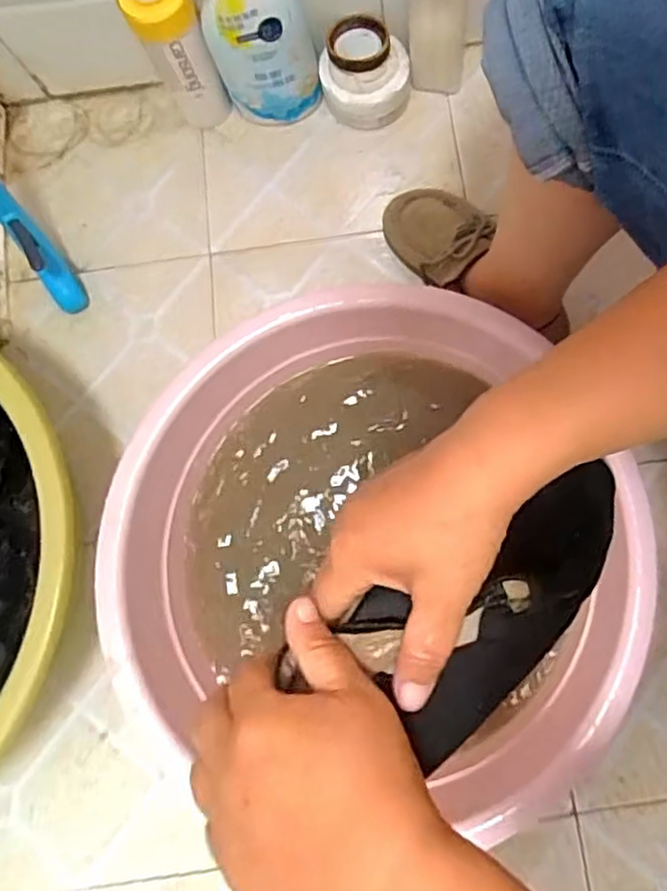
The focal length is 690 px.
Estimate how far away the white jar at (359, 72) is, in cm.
80.8
